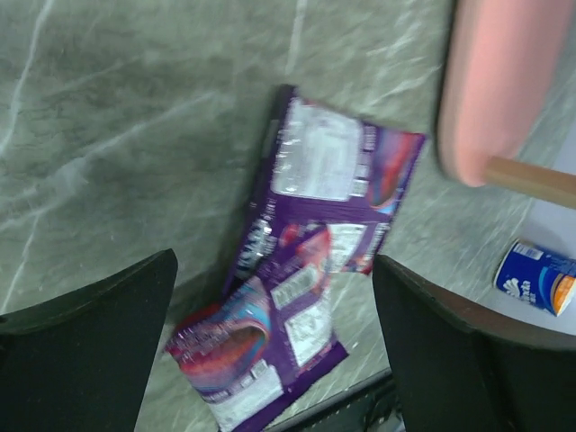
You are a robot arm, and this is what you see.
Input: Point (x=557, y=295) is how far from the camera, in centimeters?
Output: The depth is 56.0 centimeters.
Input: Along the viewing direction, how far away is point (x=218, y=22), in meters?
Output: Point (x=218, y=22) sits about 0.177 meters away.
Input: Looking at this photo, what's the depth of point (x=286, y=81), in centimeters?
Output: I'd estimate 21.5 centimeters.
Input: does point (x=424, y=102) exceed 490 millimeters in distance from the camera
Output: No
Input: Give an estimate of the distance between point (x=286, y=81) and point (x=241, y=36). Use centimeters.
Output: About 3.9 centimeters.
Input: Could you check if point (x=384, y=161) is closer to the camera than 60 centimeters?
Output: Yes
